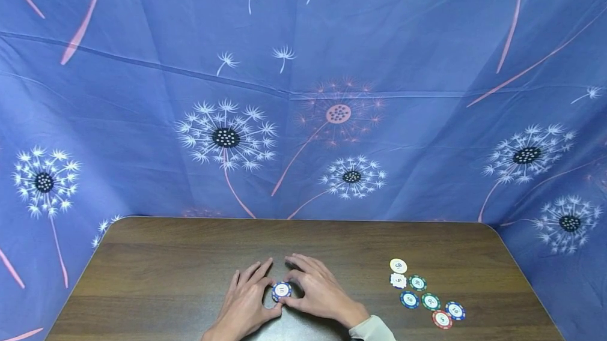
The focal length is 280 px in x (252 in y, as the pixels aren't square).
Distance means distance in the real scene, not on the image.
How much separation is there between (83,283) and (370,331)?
0.58 meters

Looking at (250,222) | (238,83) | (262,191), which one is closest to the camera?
(238,83)

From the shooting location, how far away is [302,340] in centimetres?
51.3

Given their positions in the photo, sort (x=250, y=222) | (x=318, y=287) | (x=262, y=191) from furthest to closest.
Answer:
(x=250, y=222), (x=262, y=191), (x=318, y=287)

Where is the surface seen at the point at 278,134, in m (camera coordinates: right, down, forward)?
(-0.045, -0.073, 0.519)

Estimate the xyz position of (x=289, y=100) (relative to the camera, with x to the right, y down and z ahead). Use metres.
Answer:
(-0.022, -0.125, 0.462)

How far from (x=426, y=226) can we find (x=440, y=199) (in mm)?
109

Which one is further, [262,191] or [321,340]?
[262,191]

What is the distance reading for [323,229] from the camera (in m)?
0.72

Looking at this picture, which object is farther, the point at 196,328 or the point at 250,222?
the point at 250,222

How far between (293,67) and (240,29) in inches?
3.46

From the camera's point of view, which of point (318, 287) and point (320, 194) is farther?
point (320, 194)

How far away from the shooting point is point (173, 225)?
27.72 inches

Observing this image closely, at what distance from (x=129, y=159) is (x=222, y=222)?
266 mm

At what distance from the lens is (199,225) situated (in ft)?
2.30

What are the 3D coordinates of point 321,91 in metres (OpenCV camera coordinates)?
(0.029, -0.140, 0.453)

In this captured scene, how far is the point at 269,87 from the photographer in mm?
448

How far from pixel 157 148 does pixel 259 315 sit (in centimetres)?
39.2

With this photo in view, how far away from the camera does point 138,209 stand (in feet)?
2.26

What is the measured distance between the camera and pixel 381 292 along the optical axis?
0.60 m

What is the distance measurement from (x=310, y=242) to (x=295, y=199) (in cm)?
12.6

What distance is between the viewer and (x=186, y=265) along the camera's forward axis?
61.1 cm

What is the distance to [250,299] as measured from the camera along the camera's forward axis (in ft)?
1.61
